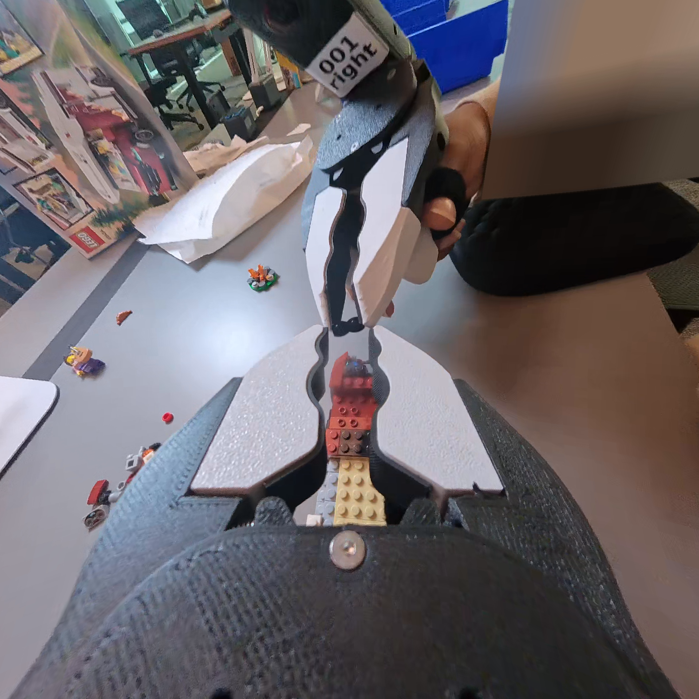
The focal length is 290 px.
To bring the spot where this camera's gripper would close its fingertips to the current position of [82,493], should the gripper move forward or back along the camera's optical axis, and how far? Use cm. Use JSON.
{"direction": "forward", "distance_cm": 8.8}

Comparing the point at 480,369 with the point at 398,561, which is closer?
the point at 398,561

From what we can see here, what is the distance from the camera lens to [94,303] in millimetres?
385

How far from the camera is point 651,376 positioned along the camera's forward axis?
186 mm

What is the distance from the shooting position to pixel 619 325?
0.685ft

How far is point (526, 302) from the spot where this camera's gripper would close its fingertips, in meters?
0.17

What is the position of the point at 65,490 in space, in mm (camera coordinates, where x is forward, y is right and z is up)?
(237, -229, -114)

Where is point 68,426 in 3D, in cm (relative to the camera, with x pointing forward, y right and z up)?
(27.5, -26.4, -7.3)

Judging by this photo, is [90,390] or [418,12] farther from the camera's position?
[418,12]

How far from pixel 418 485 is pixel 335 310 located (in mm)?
107

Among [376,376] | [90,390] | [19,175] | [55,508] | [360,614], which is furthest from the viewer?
[19,175]

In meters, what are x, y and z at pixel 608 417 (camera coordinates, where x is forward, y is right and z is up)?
(0.179, 0.158, -0.042)

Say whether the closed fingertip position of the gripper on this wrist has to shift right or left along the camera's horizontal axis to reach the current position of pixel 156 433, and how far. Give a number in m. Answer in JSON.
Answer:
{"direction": "left", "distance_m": 0.163}

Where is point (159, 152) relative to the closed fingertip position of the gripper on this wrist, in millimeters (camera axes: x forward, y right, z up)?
(312, -295, 297)

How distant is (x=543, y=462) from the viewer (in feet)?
0.23

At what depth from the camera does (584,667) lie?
0.04 metres

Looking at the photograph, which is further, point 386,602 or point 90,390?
point 90,390

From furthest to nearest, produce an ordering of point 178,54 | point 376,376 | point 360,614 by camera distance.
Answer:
point 178,54
point 376,376
point 360,614

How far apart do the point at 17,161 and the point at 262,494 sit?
56.3 cm

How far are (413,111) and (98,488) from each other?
328 millimetres

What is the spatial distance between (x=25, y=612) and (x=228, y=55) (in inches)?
222.34

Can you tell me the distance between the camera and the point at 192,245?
0.37 metres

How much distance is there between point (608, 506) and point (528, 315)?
0.13 metres

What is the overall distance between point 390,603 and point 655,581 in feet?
0.59

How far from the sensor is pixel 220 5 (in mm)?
2855

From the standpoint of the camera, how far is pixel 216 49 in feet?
14.57

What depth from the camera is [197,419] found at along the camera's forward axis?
0.08 meters
